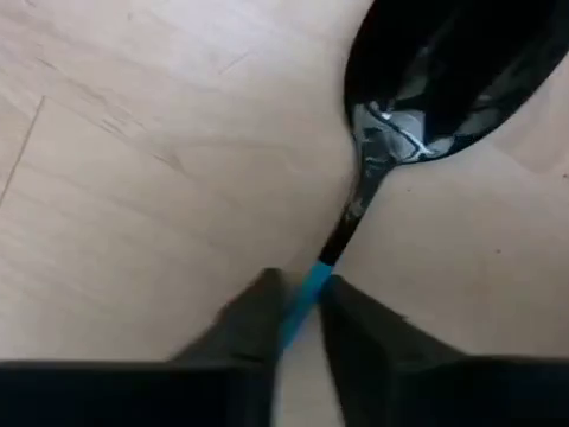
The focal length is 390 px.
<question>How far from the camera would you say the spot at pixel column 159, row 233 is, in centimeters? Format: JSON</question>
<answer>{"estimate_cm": 10.1}</answer>
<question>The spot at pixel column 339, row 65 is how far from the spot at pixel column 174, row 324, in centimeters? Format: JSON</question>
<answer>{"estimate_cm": 8.1}</answer>
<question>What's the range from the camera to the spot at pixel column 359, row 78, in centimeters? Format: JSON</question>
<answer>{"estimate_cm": 8.8}</answer>
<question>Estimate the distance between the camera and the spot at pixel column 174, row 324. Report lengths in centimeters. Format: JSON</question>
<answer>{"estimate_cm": 10.7}</answer>
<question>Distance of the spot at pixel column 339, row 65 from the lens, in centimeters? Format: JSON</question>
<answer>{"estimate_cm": 9.2}</answer>
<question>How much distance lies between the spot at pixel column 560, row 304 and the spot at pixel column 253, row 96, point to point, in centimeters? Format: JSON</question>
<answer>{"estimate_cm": 10.0}</answer>
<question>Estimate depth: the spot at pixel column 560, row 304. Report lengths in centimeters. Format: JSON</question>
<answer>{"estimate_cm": 10.8}</answer>
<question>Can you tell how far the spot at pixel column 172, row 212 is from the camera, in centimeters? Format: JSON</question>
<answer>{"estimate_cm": 10.0}</answer>
